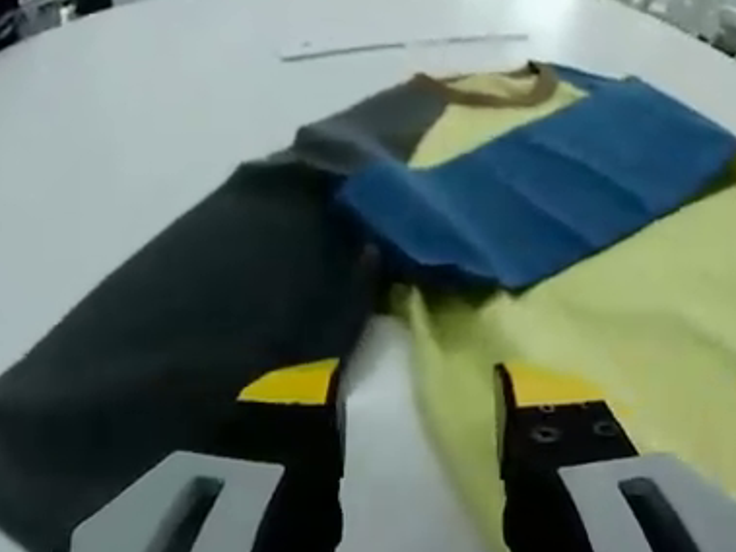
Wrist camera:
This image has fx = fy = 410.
Which has the larger distance to the camera, the point at (548,300) or the point at (298,238)?
The point at (298,238) is farther.

Which has the larger distance to the camera, the point at (608,331) or the point at (531,395)?
The point at (608,331) is farther.

Which has the larger distance to the camera, the point at (129,323) or the point at (641,424)?
The point at (129,323) is farther.

